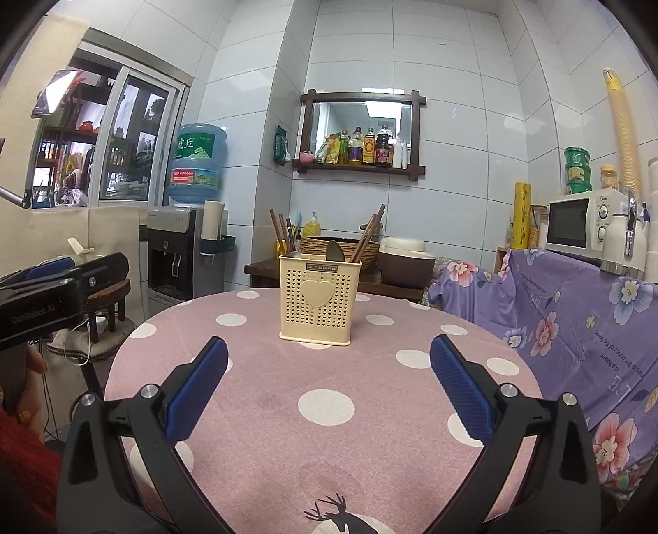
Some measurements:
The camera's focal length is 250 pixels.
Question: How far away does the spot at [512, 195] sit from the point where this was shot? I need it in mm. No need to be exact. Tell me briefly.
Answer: Roughly 1158 millimeters from the viewpoint.

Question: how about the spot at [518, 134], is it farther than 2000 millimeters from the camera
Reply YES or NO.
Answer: NO

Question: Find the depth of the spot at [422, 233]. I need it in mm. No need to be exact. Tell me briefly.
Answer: I'd estimate 1345 millimeters.

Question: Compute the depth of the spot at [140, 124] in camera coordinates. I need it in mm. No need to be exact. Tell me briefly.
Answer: Roughly 871 millimeters.

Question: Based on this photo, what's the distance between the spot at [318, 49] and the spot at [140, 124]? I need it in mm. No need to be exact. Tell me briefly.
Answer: Around 1286 millimeters.

